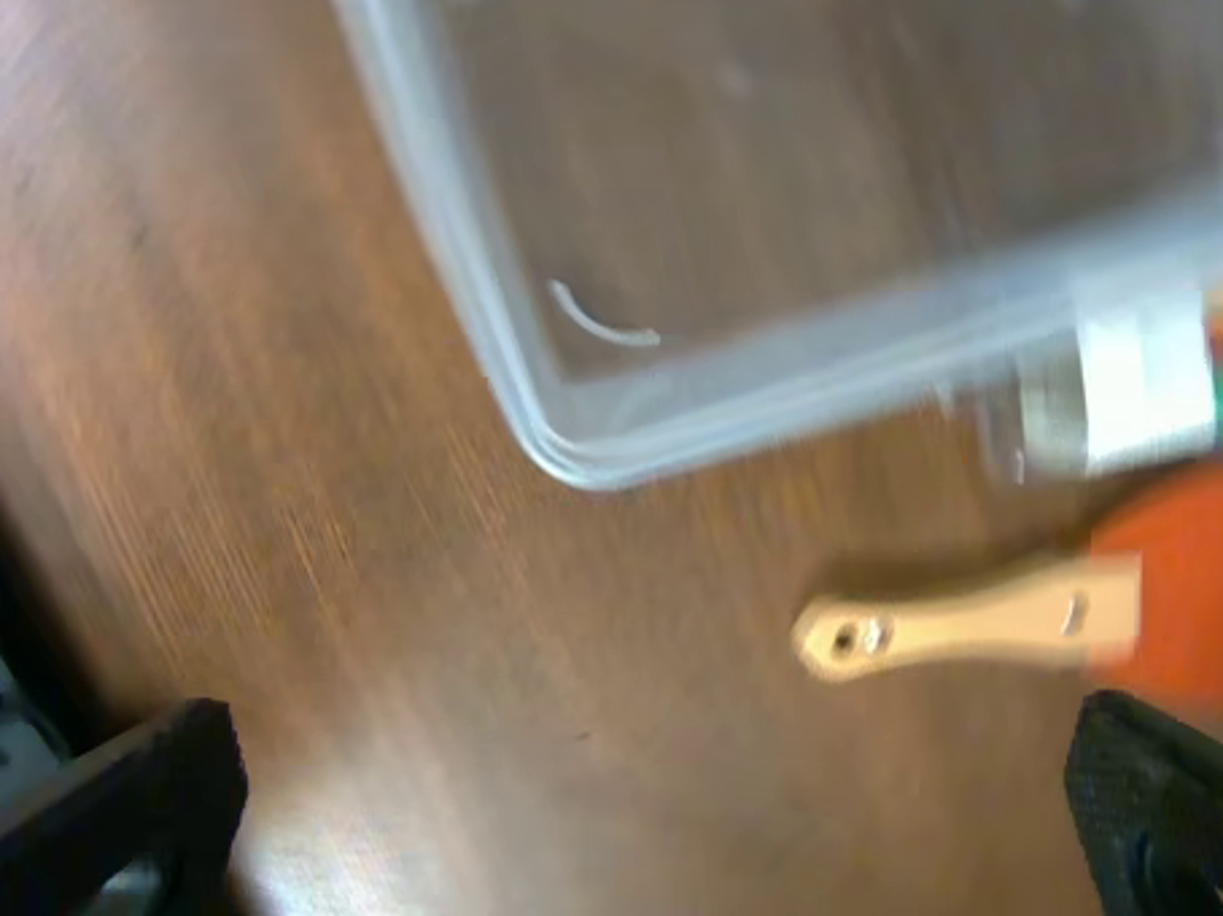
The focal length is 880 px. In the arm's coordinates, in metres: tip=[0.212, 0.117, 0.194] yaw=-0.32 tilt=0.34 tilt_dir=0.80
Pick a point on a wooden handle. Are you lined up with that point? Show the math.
Wooden handle: pixel (1051, 618)
Where the gripper would land: (569, 438)
Gap right in the picture ≈ 0.175 m
Gap up in the picture ≈ -0.067 m
Picture right, in the arm's axes = (cos(yaw), sin(yaw)) = (cos(-0.32), sin(-0.32)) = (0.949, -0.315)
Picture up, in the arm's axes = (-sin(yaw), cos(yaw)) = (0.315, 0.949)
Move = gap right · picture right + gap up · picture up = 0.175 · (0.949, -0.315) + (-0.067) · (0.315, 0.949) = (0.145, -0.119) m
Goal = tip + move = (0.212, 0.117) + (0.145, -0.119) = (0.357, -0.002) m
Distance to move = √(0.145² + (-0.119)²) = 0.188 m
Lined up (within 0.02 m)? 0.188 ≥ 0.02, so no
